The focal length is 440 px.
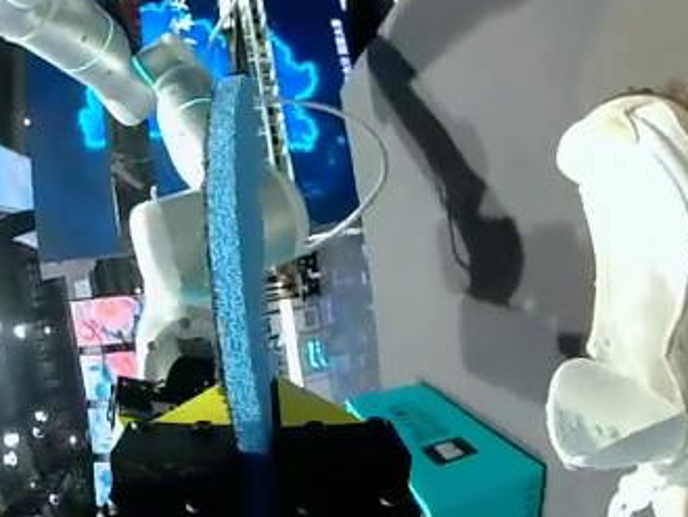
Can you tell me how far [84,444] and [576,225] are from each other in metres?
7.508

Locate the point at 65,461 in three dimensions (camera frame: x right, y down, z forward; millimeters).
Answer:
(-4090, 3266, 5306)

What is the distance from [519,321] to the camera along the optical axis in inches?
18.03

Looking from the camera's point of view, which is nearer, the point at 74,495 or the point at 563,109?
the point at 563,109

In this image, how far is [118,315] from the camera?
19.314ft

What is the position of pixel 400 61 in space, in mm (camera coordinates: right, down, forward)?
(93, -295, 624)

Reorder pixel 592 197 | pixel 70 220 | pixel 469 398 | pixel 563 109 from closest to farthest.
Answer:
pixel 592 197
pixel 563 109
pixel 469 398
pixel 70 220

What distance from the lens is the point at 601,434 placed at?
0.157 m

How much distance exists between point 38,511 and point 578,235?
22.698ft

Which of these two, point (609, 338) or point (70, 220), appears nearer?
point (609, 338)

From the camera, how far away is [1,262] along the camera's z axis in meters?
4.477

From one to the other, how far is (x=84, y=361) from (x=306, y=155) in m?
5.514

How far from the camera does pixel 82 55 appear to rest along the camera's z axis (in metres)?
0.444

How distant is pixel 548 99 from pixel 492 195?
146 mm

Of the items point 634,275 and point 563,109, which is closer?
point 634,275

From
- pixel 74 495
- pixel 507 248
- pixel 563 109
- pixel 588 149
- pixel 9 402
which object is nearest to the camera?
pixel 588 149

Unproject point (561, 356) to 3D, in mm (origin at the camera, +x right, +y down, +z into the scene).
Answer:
(214, 98, 389)

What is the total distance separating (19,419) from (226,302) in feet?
21.401

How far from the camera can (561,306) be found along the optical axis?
1.260ft

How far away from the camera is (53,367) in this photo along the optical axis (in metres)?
5.471

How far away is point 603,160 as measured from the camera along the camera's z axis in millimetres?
189

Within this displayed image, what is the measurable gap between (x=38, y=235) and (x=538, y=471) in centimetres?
232.2

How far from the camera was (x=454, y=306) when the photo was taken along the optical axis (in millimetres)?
609
